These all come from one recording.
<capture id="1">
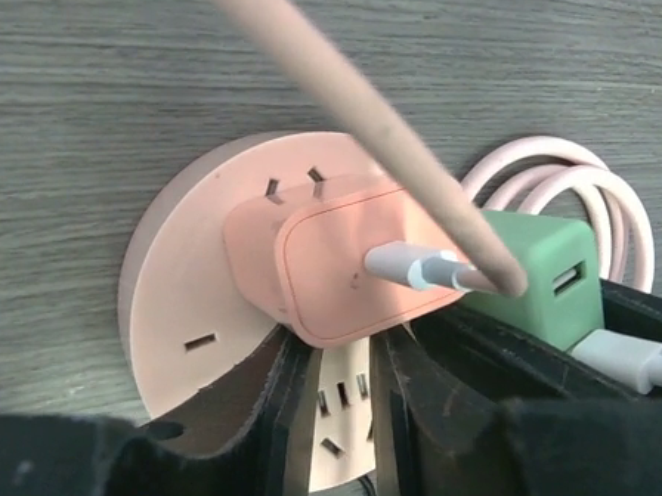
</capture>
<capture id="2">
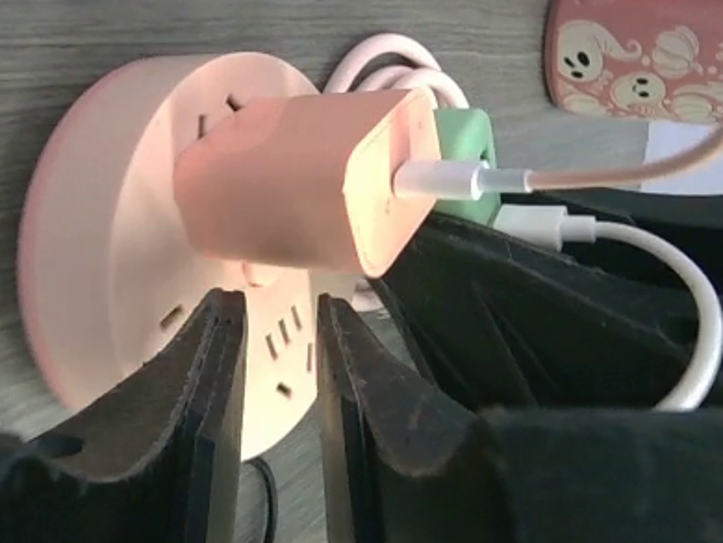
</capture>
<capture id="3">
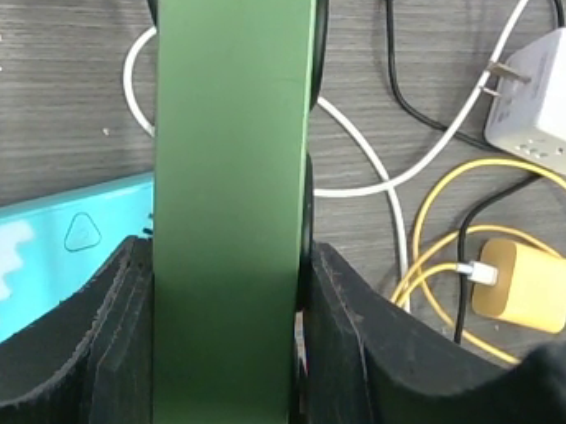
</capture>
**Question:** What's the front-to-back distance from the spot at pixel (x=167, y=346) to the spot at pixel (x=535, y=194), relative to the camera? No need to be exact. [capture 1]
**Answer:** Roughly 0.07 m.

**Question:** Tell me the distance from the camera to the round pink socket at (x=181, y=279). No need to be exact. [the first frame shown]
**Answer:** That's 0.14 m.

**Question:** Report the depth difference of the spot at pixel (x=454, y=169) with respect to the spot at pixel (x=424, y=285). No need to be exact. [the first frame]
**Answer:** Something like 0.11 m.

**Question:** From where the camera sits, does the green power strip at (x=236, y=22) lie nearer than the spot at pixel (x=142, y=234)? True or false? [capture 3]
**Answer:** true

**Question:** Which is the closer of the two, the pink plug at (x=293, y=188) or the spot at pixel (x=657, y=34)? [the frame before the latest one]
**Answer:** The pink plug at (x=293, y=188) is the nearer one.

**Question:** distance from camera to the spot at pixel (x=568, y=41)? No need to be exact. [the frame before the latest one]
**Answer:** Maybe 0.40 m.

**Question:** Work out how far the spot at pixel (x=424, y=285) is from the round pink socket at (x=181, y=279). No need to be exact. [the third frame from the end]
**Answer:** ~0.06 m

